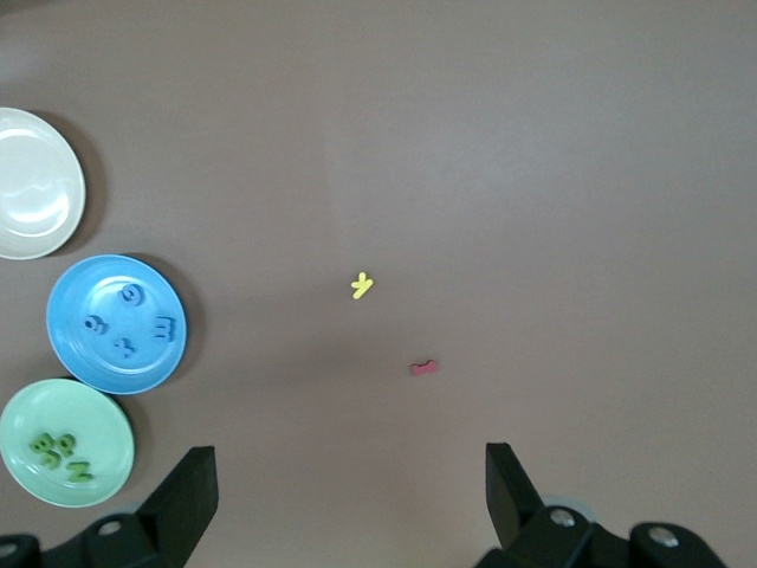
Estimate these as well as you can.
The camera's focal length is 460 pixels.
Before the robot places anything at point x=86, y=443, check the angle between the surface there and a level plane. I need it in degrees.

2

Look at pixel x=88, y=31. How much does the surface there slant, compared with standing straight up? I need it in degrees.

90

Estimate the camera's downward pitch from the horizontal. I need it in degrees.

81

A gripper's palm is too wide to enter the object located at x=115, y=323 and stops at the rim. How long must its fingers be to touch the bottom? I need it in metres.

0.019

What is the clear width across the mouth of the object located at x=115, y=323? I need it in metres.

0.180

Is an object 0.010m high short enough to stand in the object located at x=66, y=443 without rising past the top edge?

Yes.

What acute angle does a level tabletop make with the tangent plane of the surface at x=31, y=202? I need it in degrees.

2

